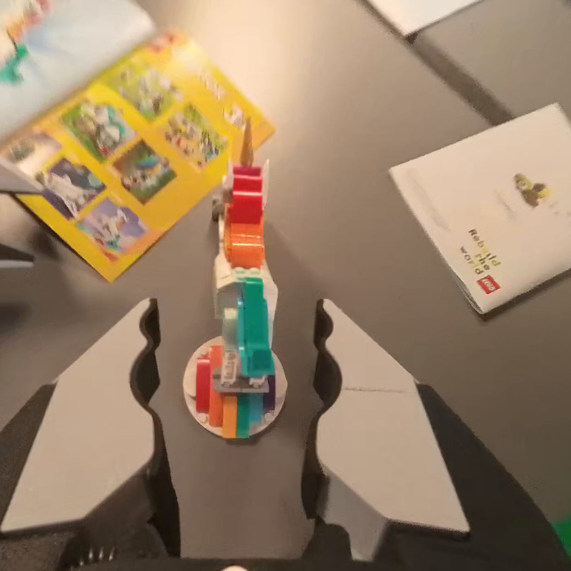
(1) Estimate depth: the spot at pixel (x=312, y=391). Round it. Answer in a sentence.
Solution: The spot at pixel (x=312, y=391) lies at roughly 23 cm from the camera.
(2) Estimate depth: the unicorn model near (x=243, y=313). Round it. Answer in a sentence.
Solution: The unicorn model near (x=243, y=313) lies at roughly 17 cm from the camera.
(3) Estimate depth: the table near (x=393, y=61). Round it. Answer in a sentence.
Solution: The table near (x=393, y=61) lies at roughly 35 cm from the camera.
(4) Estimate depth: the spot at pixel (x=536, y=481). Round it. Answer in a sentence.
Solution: The spot at pixel (x=536, y=481) lies at roughly 25 cm from the camera.
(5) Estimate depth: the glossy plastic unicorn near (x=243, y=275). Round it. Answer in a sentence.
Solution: The glossy plastic unicorn near (x=243, y=275) lies at roughly 19 cm from the camera.
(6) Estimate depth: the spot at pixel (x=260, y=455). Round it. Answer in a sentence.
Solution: The spot at pixel (x=260, y=455) lies at roughly 21 cm from the camera.
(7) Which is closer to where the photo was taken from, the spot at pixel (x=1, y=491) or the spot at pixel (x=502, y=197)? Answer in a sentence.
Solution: From the camera's viewpoint, the closer of the spot at pixel (x=1, y=491) and the spot at pixel (x=502, y=197) is the spot at pixel (x=1, y=491).
